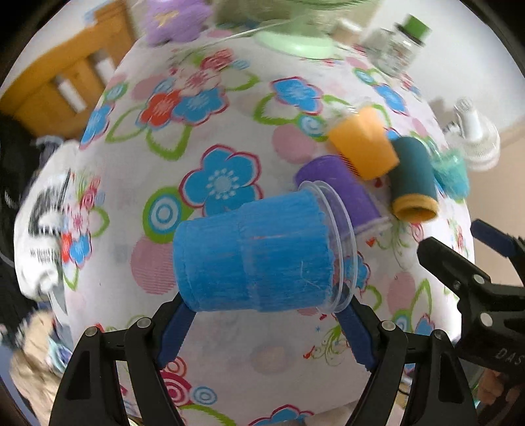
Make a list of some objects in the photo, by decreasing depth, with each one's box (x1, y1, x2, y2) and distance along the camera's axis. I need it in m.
white printed cloth: [62, 29, 473, 426], 0.203 m
orange cup: [327, 106, 399, 180], 0.176 m
purple cup: [294, 155, 388, 235], 0.140 m

